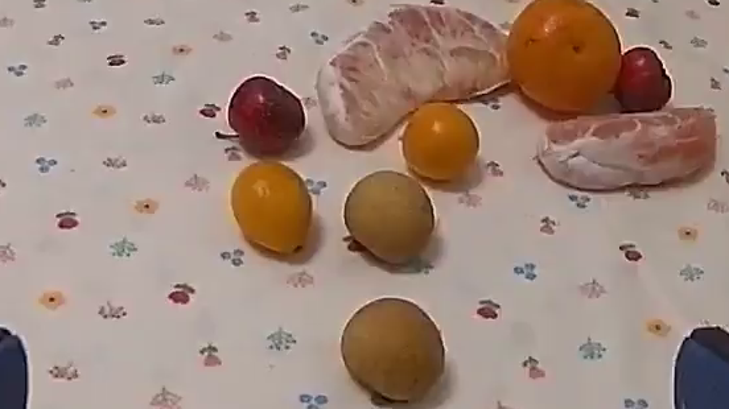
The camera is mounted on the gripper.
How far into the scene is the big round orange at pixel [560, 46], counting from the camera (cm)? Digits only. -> 34.7
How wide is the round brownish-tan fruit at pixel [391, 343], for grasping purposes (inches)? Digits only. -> 1.1
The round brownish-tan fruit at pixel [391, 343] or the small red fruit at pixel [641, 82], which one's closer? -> round brownish-tan fruit
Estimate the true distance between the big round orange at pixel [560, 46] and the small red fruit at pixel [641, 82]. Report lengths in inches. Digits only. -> 1.5
